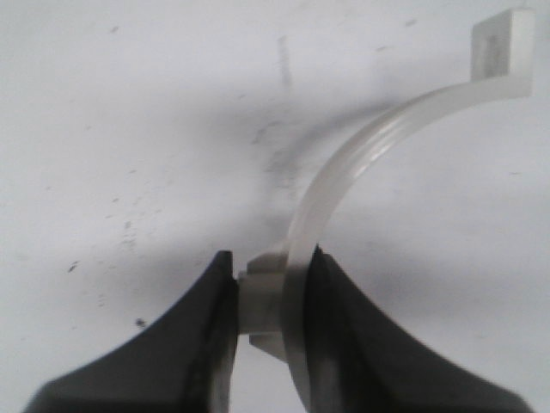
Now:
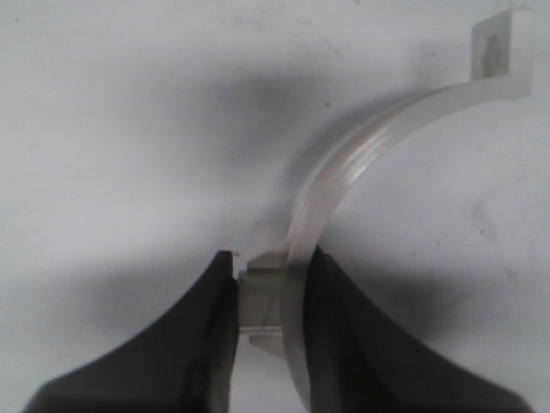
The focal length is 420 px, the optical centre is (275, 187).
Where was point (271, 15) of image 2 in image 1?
out of view
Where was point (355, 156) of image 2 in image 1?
moved
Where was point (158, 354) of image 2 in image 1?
on the gripper
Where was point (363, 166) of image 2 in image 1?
moved
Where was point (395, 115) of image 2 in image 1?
moved
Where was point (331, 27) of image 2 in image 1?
out of view
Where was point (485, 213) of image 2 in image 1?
out of view
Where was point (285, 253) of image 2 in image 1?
moved
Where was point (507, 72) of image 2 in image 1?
moved
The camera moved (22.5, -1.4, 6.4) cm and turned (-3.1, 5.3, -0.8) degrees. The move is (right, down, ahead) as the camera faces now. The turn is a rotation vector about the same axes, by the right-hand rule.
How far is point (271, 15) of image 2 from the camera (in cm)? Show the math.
Same point in image 1: out of view, so can't triangulate
Estimated depth ≈ 14.3 cm
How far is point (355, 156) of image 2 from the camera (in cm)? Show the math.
Same point in image 1: it moved, so can't triangulate
Estimated depth ≈ 12.1 cm
